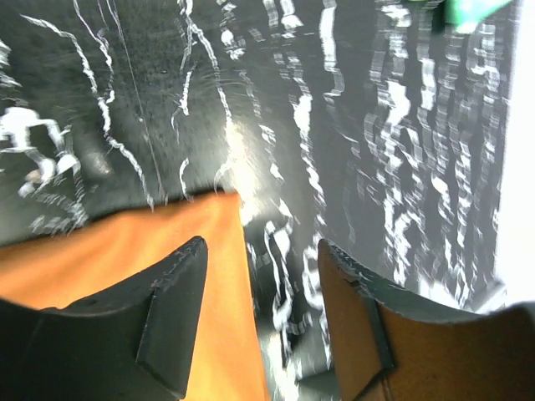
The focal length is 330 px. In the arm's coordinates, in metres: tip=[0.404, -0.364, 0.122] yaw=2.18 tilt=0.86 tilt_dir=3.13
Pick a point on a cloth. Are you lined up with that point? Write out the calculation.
Cloth: pixel (47, 271)
Where the gripper would land if lowered straight down: (185, 206)
Gap right in the picture ≈ -0.085 m
Gap up in the picture ≈ -0.030 m
Picture right, in the arm's axes = (cos(yaw), sin(yaw)) = (cos(2.18), sin(2.18)) = (-0.572, 0.820)
Picture up, in the arm's axes = (-sin(yaw), cos(yaw)) = (-0.820, -0.572)
Move = gap right × picture right + gap up × picture up = -0.085 × (-0.572, 0.820) + (-0.030) × (-0.820, -0.572) = (0.073, -0.053) m
New position = tip + move = (0.404, -0.364) + (0.073, -0.053) = (0.477, -0.417) m
Length of the move = √(0.073² + (-0.053)²) = 0.090 m
Lined up (within 0.02 m)? 0.090 ≥ 0.02, so no
